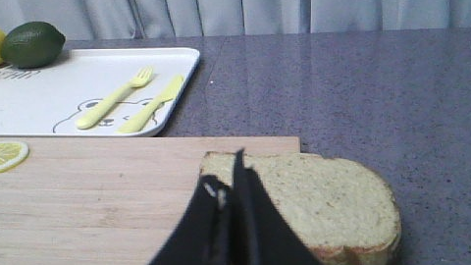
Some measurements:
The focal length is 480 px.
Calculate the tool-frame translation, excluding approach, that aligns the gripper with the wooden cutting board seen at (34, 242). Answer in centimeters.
left: 13.5 / down: 15.8

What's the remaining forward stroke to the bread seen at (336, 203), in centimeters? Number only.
18.1

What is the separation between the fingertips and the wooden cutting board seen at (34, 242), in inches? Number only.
10.8

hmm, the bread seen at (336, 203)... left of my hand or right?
right

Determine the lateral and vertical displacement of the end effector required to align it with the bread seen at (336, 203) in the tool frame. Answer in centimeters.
right: 7.4 / down: 12.5

